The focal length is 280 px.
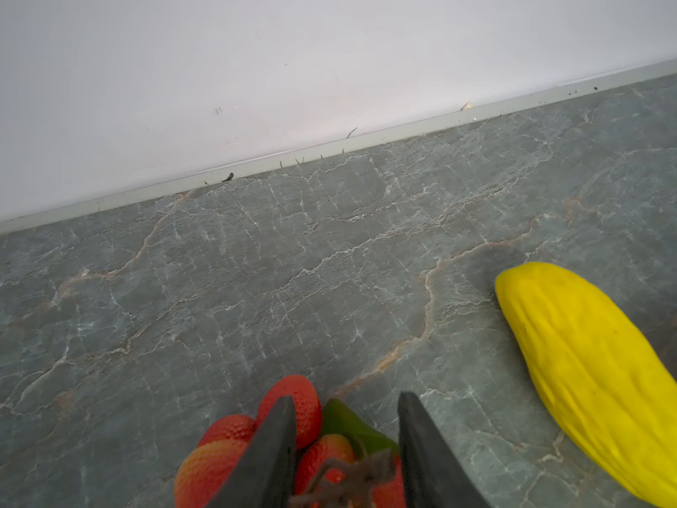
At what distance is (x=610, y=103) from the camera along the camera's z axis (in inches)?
11.06

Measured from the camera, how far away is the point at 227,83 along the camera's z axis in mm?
242

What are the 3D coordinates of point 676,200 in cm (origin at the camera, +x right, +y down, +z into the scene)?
(27.7, -4.1, 23.0)

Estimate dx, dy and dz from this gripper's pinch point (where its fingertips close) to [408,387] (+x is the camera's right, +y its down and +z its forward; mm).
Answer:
(47, 32, 94)

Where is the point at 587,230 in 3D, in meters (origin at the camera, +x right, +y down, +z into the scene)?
(0.199, -0.017, 0.226)

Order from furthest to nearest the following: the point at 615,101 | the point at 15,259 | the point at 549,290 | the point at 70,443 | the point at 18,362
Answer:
the point at 615,101
the point at 15,259
the point at 18,362
the point at 70,443
the point at 549,290

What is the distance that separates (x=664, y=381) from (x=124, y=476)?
0.30 metres

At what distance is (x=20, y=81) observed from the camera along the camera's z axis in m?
0.21

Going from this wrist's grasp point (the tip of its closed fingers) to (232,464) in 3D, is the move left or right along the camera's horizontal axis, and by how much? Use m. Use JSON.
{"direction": "left", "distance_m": 0.045}

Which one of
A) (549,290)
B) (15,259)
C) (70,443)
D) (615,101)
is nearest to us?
(549,290)

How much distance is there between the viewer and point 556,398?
0.513ft

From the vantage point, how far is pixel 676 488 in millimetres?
125

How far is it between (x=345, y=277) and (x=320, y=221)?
0.05 metres

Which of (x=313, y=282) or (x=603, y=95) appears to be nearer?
(x=313, y=282)

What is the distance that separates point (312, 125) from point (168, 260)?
182 mm

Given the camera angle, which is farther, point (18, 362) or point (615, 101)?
point (615, 101)

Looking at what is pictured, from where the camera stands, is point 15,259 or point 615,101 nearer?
point 15,259

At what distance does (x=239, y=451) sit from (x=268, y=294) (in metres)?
0.11

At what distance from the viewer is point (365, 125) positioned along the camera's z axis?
0.980ft

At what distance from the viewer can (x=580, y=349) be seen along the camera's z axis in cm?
15.0

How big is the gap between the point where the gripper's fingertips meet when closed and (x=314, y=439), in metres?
0.06

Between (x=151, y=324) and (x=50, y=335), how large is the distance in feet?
0.27

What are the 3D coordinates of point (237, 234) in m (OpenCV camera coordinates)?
(-0.088, -0.016, 0.250)

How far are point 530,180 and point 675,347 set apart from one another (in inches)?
5.66

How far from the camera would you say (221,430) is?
0.14 m

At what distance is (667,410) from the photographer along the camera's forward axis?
0.426ft

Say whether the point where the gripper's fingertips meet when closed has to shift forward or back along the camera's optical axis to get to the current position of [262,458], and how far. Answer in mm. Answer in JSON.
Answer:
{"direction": "back", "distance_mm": 28}
